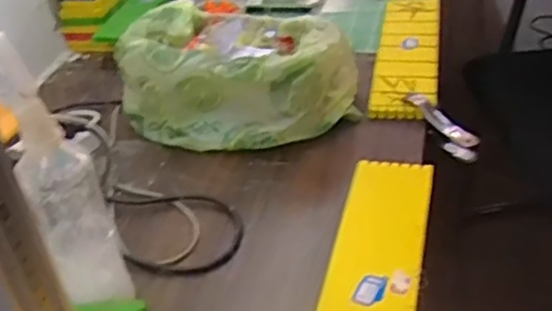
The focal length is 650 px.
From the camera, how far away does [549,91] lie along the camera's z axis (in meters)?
1.354

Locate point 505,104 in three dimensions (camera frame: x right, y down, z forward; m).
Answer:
(0.461, -0.104, 1.346)

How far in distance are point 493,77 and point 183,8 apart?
0.706 meters

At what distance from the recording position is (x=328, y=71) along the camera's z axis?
780 millimetres

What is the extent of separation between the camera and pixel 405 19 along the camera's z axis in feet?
3.236

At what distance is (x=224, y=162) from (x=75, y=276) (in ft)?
0.881

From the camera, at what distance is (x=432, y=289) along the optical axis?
1.550m

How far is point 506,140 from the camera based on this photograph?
1368 mm

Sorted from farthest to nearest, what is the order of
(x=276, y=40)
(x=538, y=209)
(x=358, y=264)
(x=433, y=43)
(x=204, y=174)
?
(x=538, y=209) → (x=433, y=43) → (x=276, y=40) → (x=204, y=174) → (x=358, y=264)

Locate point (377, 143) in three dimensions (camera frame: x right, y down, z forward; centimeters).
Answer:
(11.9, -1.5, 77.2)

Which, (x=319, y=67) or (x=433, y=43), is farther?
(x=433, y=43)

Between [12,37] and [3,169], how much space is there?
2.553ft

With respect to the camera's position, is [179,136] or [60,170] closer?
[60,170]

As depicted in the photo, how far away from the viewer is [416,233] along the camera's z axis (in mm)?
623

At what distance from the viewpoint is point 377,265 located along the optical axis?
601 mm

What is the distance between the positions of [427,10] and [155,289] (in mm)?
621

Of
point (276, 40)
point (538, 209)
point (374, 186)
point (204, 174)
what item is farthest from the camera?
point (538, 209)

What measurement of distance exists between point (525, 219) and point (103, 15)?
3.271 ft

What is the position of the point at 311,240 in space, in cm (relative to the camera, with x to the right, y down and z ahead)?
(3.5, 8.6, 66.2)

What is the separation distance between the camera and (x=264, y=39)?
83.9 cm

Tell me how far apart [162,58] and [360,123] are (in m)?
0.256

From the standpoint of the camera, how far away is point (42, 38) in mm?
1032

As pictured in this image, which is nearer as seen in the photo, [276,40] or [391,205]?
[391,205]
